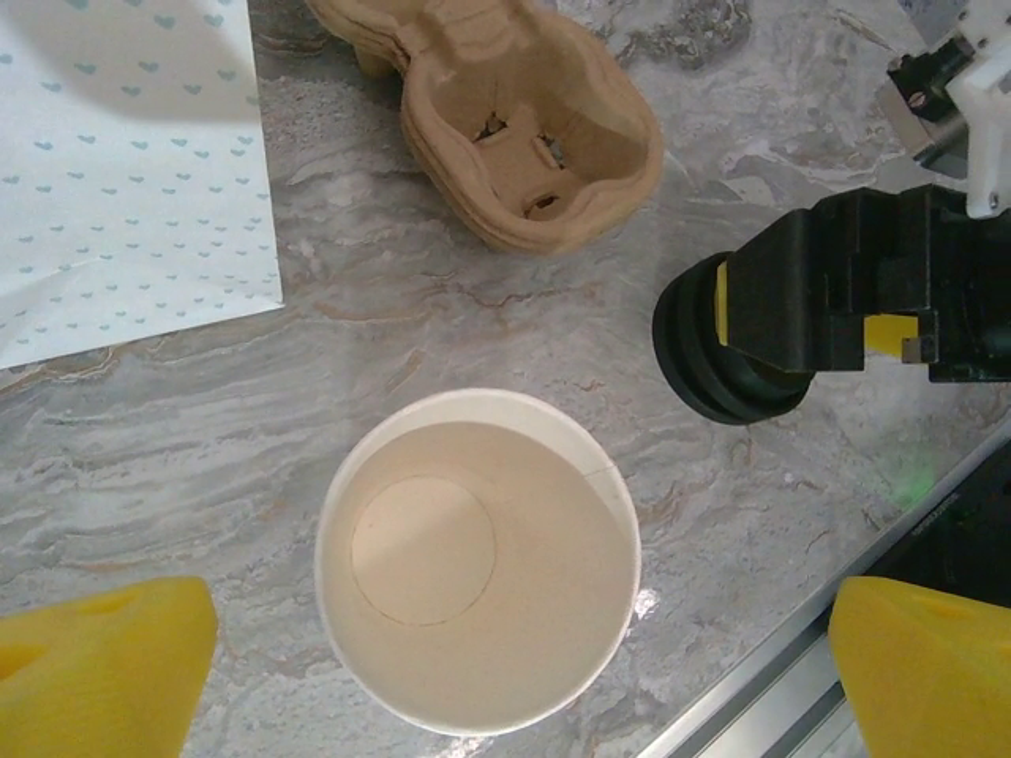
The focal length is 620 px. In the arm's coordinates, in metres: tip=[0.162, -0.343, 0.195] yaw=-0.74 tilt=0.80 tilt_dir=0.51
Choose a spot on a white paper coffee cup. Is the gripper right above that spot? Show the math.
White paper coffee cup: at (479, 561)
Where the gripper would land: (387, 588)
Offset right in the picture: about 0.038 m
Offset up in the picture: about 0.010 m
Picture right, in the arm's axes = (cos(yaw), sin(yaw)) = (cos(-0.74), sin(-0.74)) = (0.738, -0.674)
Picture up, in the arm's axes = (-sin(yaw), cos(yaw)) = (0.674, 0.738)
Move = offset right * picture right + offset up * picture up = 0.038 * (0.738, -0.674) + 0.010 * (0.674, 0.738) = (0.035, -0.018) m
Goal = tip + move = (0.162, -0.343) + (0.035, -0.018) = (0.197, -0.361) m
Length of the move = sqrt(0.035^2 + (-0.018)^2) = 0.039 m
Lined up (within 0.02 m)? 0.039 >= 0.02, so no
